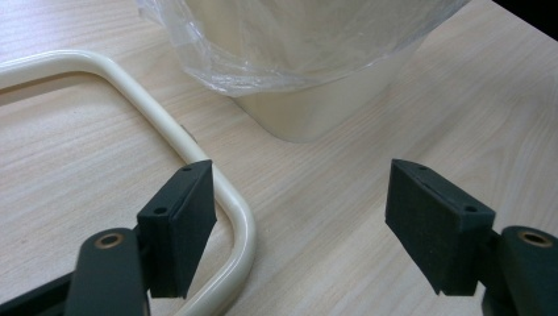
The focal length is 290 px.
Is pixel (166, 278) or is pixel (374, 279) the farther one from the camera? Pixel (374, 279).
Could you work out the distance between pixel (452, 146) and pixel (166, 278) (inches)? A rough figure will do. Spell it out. Nine inches.
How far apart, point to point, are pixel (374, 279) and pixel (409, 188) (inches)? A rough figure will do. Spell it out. Three inches.
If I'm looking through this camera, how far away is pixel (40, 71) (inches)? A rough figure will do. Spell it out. Six inches.
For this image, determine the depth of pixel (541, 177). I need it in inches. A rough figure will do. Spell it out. Nine inches.
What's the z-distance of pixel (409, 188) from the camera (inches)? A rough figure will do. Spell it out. Three inches.
